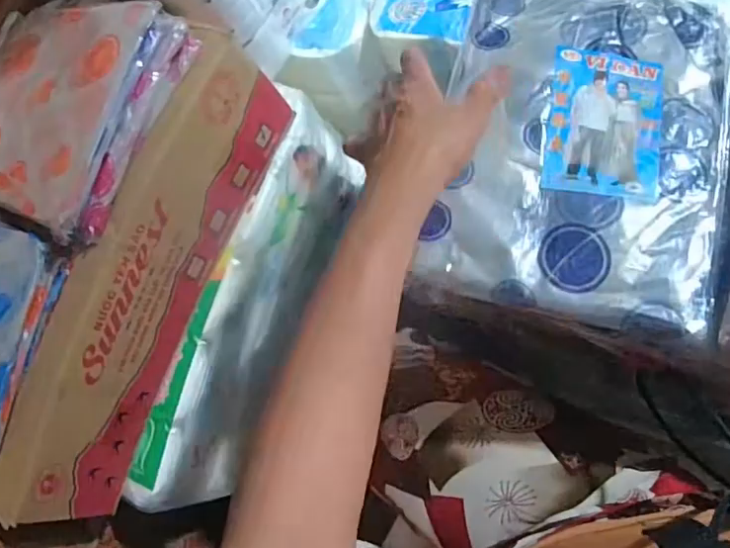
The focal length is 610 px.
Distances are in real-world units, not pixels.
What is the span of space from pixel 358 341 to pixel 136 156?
304mm

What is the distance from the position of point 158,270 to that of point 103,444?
0.177 metres

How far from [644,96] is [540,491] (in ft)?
1.022

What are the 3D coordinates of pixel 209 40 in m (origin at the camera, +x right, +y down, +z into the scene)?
(-0.142, -0.205, 0.498)

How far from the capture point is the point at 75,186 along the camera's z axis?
1.519 feet

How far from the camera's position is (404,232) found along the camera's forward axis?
1.084 feet

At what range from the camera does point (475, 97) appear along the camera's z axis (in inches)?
14.48

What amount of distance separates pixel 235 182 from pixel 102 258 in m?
0.167

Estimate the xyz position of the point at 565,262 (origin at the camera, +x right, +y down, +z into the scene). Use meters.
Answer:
(0.126, -0.008, 0.369)

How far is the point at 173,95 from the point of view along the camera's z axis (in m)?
0.498

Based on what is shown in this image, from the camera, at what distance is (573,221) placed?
376 mm

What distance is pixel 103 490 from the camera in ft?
1.815

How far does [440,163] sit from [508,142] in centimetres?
8.1

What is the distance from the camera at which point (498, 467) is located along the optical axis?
0.464m

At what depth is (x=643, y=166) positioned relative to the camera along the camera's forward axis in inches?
14.94

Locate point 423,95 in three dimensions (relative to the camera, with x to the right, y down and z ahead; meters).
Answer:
(0.034, -0.114, 0.373)

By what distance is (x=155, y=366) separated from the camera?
585mm

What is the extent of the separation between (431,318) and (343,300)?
1.084ft
